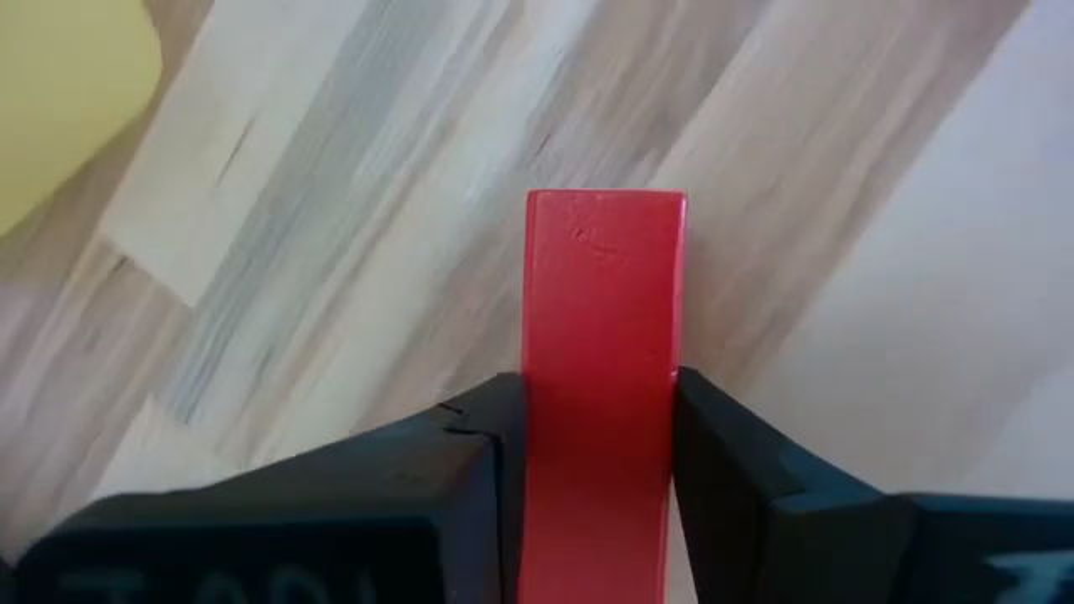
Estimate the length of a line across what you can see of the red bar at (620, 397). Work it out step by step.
Real size ≈ 2.7 cm
Edges: (526, 394), (674, 400)
Size in pixels = sqrt((674 - 526)^2 + (400 - 394)^2) = 148 px
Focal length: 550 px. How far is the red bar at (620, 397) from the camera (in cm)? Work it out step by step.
Distance = focal length * real size / size in pixels = 550 * 2.7 / 148 = 10.0 cm
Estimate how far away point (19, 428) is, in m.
0.168
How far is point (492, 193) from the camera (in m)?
0.133
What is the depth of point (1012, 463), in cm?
10.9
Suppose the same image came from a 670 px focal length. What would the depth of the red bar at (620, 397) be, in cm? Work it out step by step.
Distance = focal length * real size / size in pixels = 670 * 2.7 / 148 = 12.2 cm
